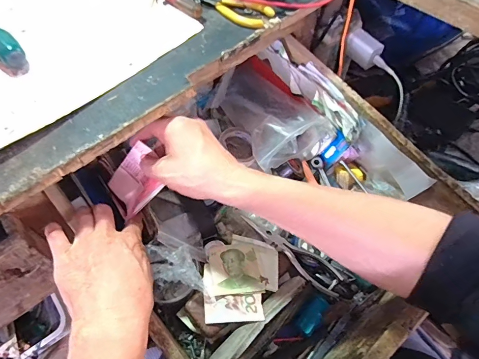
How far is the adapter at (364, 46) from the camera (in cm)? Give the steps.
Edge pixels: (349, 34), (379, 58)
Real span ≈ 6.2 cm
Span in pixels = √((379 - 349)² + (58 - 34)²) = 38 px
Focal length ≈ 360 px
Distance = focal length · real span / span in pixels = 360 · 6.2 / 38 = 58.7 cm
